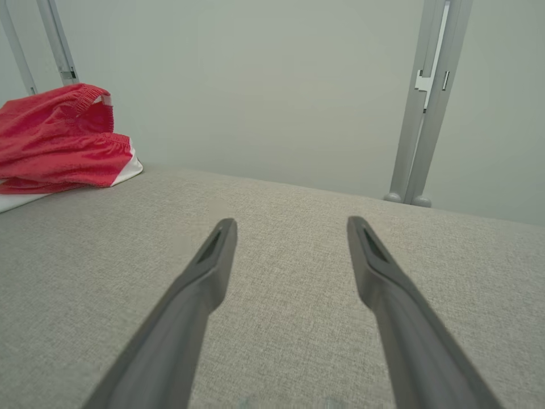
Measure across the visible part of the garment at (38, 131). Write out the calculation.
Physical size ≈ 14.1 cm
Endpoints: (29, 96), (55, 192)
Apparent size = √((55 − 29)² + (192 − 96)²) = 99 px
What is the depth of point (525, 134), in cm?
50.9
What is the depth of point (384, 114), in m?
0.583
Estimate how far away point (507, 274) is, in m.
0.237
